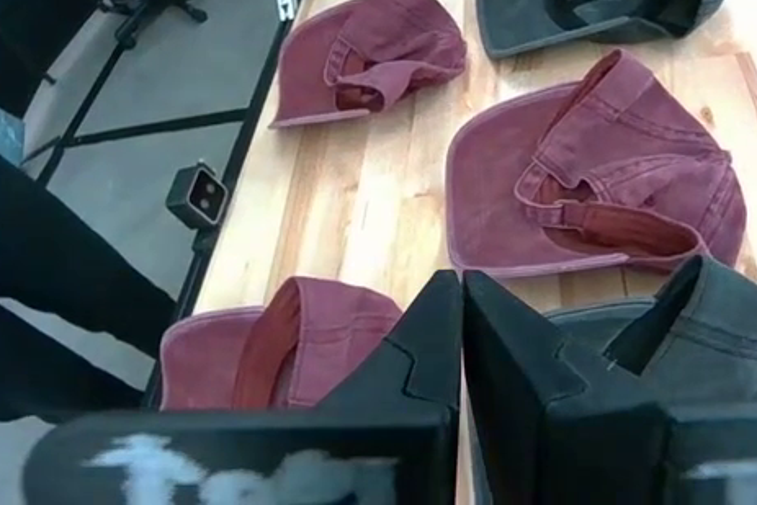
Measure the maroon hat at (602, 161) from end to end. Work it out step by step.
Actual span ≈ 21.4 cm
Edge pixels: (446, 169), (727, 155)
Span in pixels = √((727 - 446)² + (169 - 155)²) = 281 px
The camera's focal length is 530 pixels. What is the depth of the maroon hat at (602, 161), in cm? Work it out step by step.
Depth = focal length · actual span / span in pixels = 530 · 21.4 / 281 = 40.4 cm
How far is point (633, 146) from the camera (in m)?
0.41
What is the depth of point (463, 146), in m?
0.44
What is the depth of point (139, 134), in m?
2.15
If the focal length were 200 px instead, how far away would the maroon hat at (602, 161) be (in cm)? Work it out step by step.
Depth = focal length · actual span / span in pixels = 200 · 21.4 / 281 = 15.2 cm
